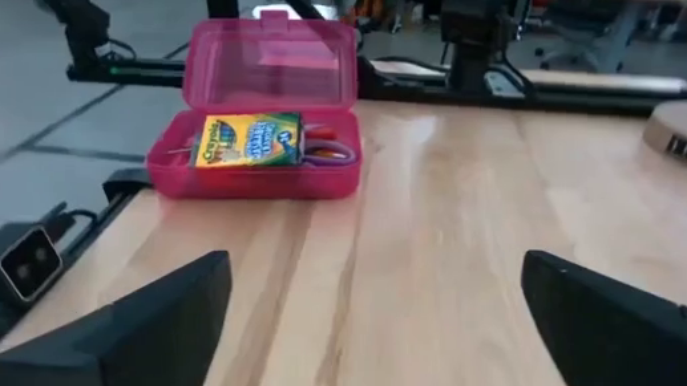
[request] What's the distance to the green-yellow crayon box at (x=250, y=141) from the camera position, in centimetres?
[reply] I'd say 42.4 cm.
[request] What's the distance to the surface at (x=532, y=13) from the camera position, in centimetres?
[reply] I'd say 374.5 cm.
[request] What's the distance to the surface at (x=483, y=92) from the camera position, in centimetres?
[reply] I'd say 62.8 cm.
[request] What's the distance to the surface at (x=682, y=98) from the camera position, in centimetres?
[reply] I'd say 63.1 cm.
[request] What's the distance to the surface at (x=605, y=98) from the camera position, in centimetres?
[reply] I'd say 62.4 cm.
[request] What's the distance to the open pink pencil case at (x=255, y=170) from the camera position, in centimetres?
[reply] I'd say 40.9 cm.
